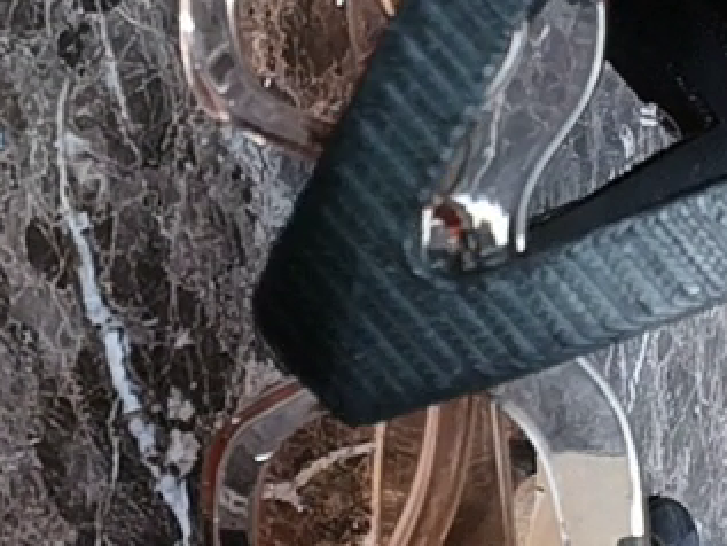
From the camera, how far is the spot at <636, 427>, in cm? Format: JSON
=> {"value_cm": 38.3}
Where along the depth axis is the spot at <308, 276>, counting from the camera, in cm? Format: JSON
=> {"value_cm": 7.1}
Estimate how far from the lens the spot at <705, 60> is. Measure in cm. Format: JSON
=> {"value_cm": 10.0}
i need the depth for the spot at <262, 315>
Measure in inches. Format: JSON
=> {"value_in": 2.9}
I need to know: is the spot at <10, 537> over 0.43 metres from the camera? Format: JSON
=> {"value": false}
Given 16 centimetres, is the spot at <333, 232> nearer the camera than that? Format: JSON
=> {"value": true}
